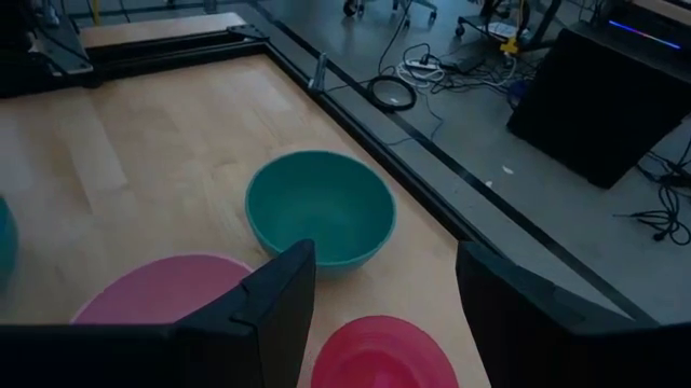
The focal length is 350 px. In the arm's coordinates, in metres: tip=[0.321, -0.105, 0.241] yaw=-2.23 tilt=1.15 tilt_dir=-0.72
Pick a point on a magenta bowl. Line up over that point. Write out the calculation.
Magenta bowl: at (377, 350)
Going straight down, the gripper lands: below the picture
Gap right in the picture: about 0.049 m
Gap up in the picture: about 0.066 m
Picture right, in the arm's axes = (cos(yaw), sin(yaw)) = (cos(-2.23), sin(-2.23)) = (-0.612, -0.790)
Picture up, in the arm's axes = (-sin(yaw), cos(yaw)) = (0.790, -0.612)
Move = gap right * picture right + gap up * picture up = 0.049 * (-0.612, -0.790) + 0.066 * (0.790, -0.612) = (0.022, -0.079) m
New position = tip + move = (0.321, -0.105) + (0.022, -0.079) = (0.343, -0.184) m
Distance to move = sqrt(0.022^2 + (-0.079)^2) = 0.082 m
Lined up already (within 0.02 m)? 0.082 >= 0.02, so no
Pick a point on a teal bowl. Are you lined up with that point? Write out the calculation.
Teal bowl: at (319, 210)
Going straight down, the gripper lands: below the picture
Gap right in the picture: about -0.017 m
Gap up in the picture: about 0.222 m
Picture right, in the arm's axes = (cos(yaw), sin(yaw)) = (cos(-2.23), sin(-2.23)) = (-0.612, -0.790)
Picture up, in the arm's axes = (-sin(yaw), cos(yaw)) = (0.790, -0.612)
Move = gap right * picture right + gap up * picture up = -0.017 * (-0.612, -0.790) + 0.222 * (0.790, -0.612) = (0.186, -0.122) m
New position = tip + move = (0.321, -0.105) + (0.186, -0.122) = (0.507, -0.227) m
Distance to move = sqrt(0.186^2 + (-0.122)^2) = 0.222 m
Lined up (within 0.02 m)? 0.222 >= 0.02, so no
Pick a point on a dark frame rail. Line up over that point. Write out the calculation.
Dark frame rail: at (410, 171)
Going straight down, the gripper lands: below the picture
Gap right in the picture: about 0.107 m
Gap up in the picture: about 0.314 m
Picture right, in the arm's axes = (cos(yaw), sin(yaw)) = (cos(-2.23), sin(-2.23)) = (-0.612, -0.790)
Picture up, in the arm's axes = (-sin(yaw), cos(yaw)) = (0.790, -0.612)
Move = gap right * picture right + gap up * picture up = 0.107 * (-0.612, -0.790) + 0.314 * (0.790, -0.612) = (0.183, -0.277) m
New position = tip + move = (0.321, -0.105) + (0.183, -0.277) = (0.504, -0.382) m
Distance to move = sqrt(0.183^2 + (-0.277)^2) = 0.332 m
Lined up already (within 0.02 m)? 0.332 >= 0.02, so no
